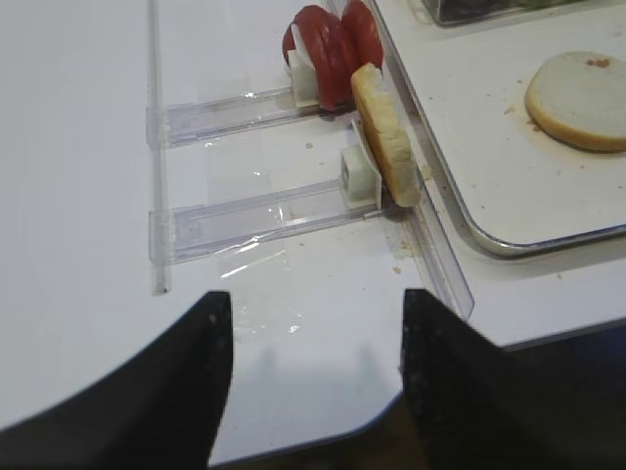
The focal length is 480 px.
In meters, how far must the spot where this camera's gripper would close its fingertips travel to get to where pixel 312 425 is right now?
0.160

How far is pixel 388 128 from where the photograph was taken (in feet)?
0.830

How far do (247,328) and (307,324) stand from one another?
0.036 meters

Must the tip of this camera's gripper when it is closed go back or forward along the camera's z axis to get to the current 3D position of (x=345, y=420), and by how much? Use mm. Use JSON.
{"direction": "forward", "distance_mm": 135}

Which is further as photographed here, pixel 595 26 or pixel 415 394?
pixel 595 26

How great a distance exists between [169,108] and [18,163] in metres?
0.121

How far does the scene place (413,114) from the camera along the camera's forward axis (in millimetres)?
368

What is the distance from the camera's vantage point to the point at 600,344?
0.920 feet

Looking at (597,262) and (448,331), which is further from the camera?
(597,262)

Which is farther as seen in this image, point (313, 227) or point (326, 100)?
point (326, 100)

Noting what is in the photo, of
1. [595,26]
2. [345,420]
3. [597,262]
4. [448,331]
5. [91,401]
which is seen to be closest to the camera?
[91,401]

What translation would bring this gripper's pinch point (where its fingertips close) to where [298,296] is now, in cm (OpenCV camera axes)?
(-1.1, 2.4, 17.5)

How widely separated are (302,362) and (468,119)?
21.4cm

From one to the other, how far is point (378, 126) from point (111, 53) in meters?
0.297

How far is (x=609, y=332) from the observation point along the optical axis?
279 millimetres

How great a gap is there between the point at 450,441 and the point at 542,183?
27.9 cm

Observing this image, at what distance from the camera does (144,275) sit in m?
0.311

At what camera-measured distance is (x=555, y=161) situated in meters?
0.333

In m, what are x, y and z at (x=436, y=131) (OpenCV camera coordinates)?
(0.091, -0.060, 0.355)

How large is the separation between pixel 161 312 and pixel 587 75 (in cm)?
34.5

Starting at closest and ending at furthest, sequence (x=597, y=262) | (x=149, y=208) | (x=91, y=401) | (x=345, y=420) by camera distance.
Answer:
(x=91, y=401) → (x=345, y=420) → (x=597, y=262) → (x=149, y=208)

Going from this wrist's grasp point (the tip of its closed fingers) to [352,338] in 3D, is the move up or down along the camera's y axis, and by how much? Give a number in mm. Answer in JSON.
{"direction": "down", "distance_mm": 45}

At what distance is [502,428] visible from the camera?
62 millimetres

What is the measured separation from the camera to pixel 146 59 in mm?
428

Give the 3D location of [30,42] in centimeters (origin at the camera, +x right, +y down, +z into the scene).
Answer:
(-26.6, -15.9, 45.4)

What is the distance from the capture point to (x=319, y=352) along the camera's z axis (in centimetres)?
27.6

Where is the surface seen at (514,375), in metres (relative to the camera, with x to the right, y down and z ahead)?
(0.032, 0.026, 0.077)
